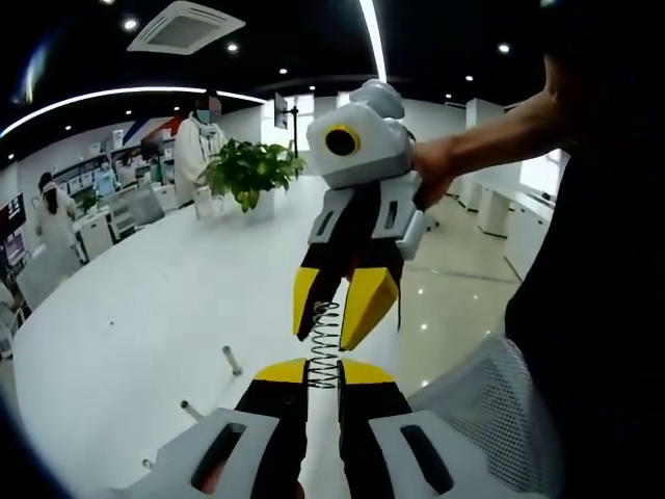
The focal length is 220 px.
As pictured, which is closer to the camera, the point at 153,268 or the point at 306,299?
the point at 306,299

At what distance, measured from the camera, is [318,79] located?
3873 mm

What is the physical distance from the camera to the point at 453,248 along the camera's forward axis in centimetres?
241.4

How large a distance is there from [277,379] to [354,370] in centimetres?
3.4

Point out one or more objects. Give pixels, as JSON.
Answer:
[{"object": "spring", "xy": [324, 339]}]

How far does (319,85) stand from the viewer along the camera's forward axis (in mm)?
4172

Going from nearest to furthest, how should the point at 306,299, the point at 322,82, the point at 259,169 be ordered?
the point at 306,299 → the point at 259,169 → the point at 322,82

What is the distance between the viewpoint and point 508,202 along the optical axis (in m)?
2.42

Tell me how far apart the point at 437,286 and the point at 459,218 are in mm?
2429

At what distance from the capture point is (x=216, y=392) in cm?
24.0

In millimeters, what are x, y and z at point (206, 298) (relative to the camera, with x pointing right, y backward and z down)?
(-262, -421, 86)

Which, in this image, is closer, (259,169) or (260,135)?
(259,169)

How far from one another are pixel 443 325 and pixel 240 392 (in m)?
1.52

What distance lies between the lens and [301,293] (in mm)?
139

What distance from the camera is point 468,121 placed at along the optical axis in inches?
132.47

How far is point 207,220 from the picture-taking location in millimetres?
876

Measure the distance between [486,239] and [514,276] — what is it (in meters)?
1.03

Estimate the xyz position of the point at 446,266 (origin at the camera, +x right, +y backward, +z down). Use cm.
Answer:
(125.5, -207.0, 7.8)
